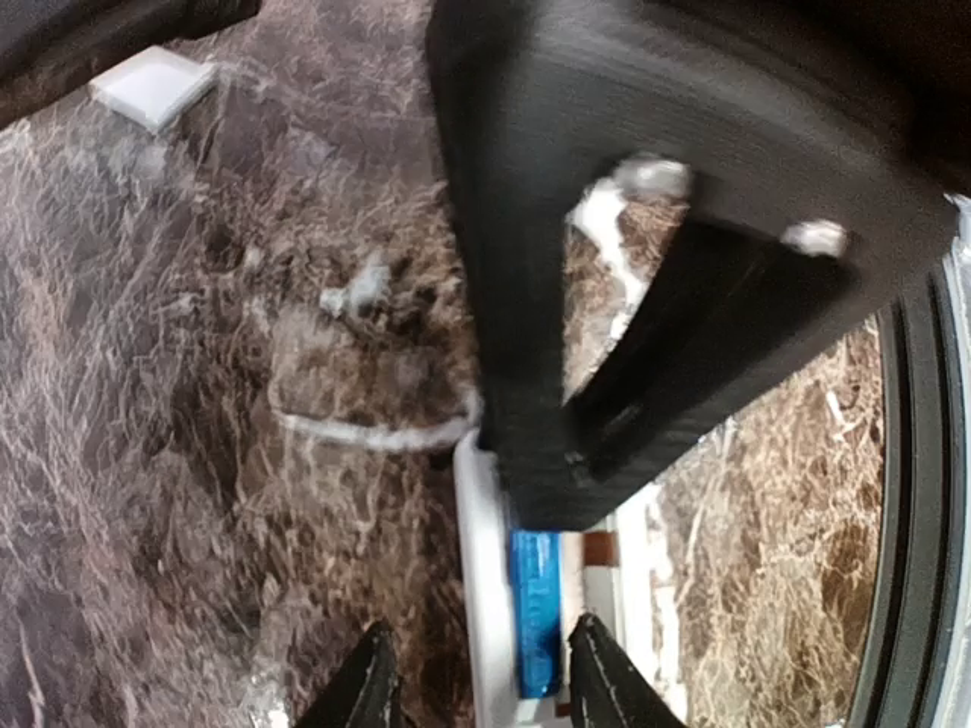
Question: Teleop question: on the wrist feed, do I drive up or down to aim at the blue battery at pixel [534, 549]?
(1) up (2) down
Answer: (1)

Question: Compute the lateral displacement of the blue battery at pixel [534, 549] from the center of the fingertips.
Answer: Right by 0.3 inches

Question: Tell me how much farther the gripper must advance to line up with the blue battery at pixel [534, 549].
Answer: 0.3 inches

